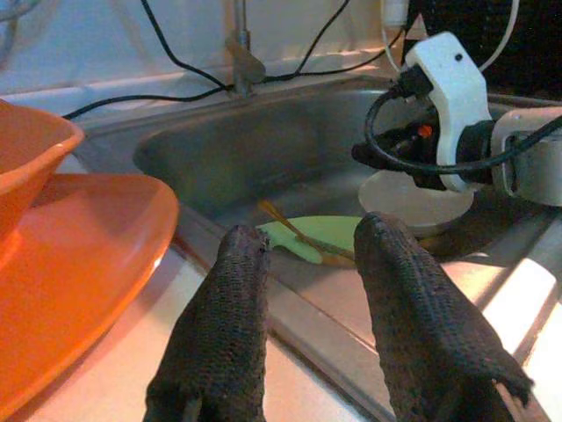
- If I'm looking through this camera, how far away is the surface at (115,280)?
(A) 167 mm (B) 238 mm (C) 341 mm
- (A)
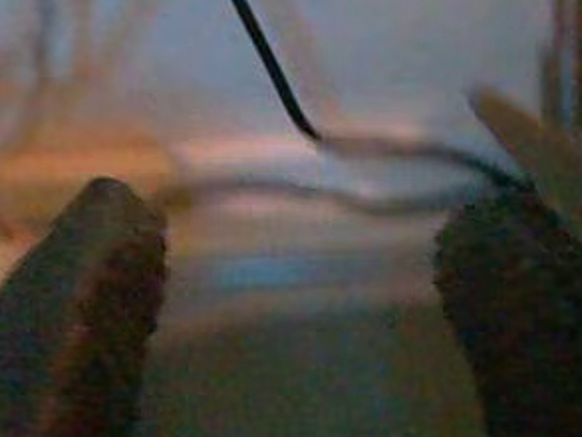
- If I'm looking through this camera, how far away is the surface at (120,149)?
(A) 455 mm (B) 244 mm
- (A)
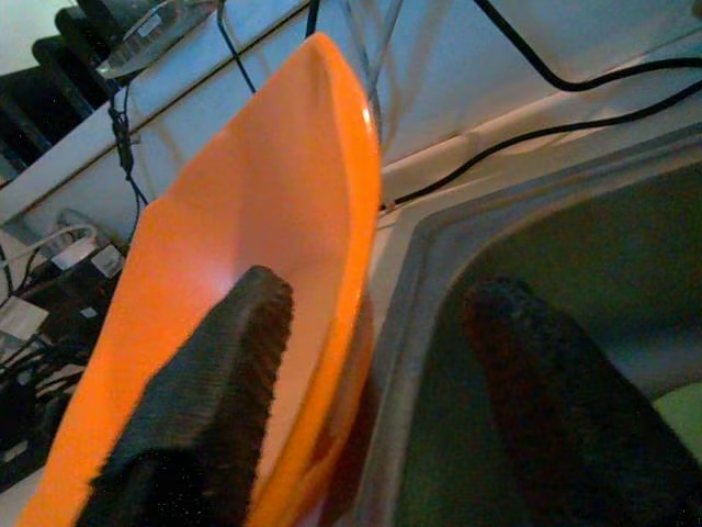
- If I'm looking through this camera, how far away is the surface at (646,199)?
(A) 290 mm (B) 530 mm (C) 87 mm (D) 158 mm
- (A)
